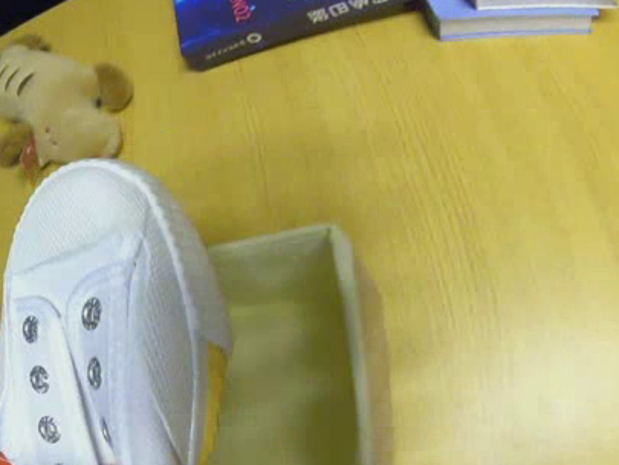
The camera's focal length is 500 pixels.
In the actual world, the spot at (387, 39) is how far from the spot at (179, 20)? 210 millimetres
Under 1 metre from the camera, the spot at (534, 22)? Yep
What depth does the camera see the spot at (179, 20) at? 470 millimetres
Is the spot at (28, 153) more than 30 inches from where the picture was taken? Nope
